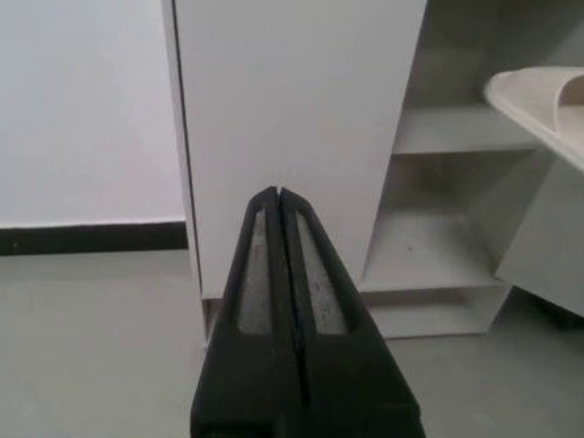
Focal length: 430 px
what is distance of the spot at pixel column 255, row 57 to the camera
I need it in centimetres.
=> 36.3 cm.
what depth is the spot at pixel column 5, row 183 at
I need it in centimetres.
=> 62.2 cm.
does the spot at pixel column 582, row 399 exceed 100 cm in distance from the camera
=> No.
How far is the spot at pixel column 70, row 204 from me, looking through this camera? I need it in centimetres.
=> 66.2 cm.
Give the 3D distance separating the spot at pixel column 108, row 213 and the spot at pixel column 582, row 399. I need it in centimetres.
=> 74.7 cm.
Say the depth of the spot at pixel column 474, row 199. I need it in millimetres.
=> 642 mm.
